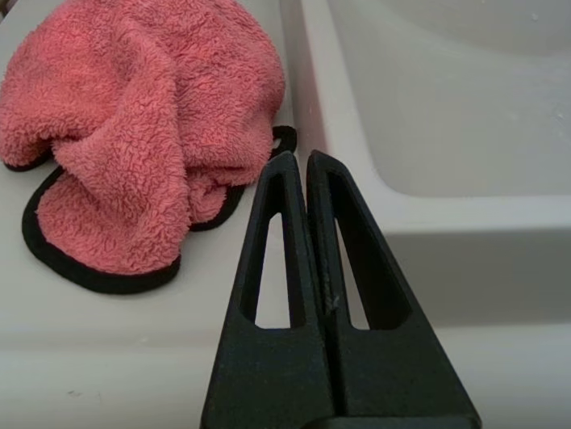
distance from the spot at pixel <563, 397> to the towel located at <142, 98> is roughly 19.2 centimeters
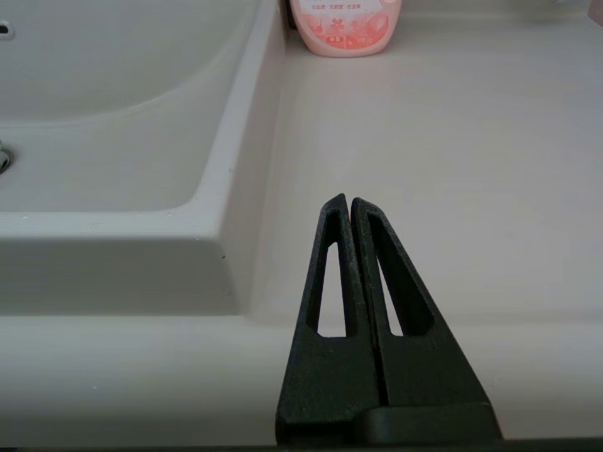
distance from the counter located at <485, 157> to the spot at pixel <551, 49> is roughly 21.7 centimeters
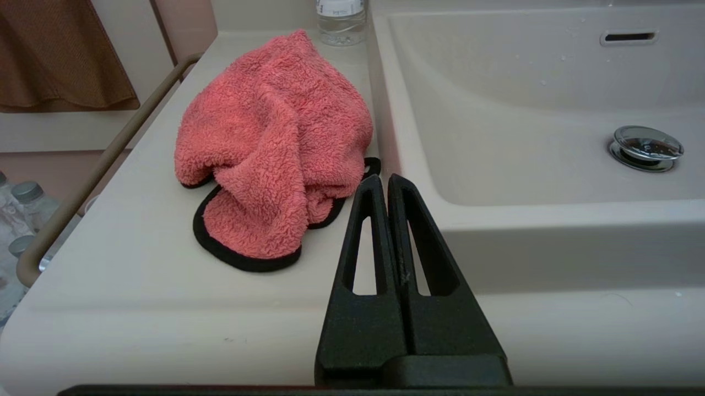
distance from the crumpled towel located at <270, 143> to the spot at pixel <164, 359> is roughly 12.7 centimeters
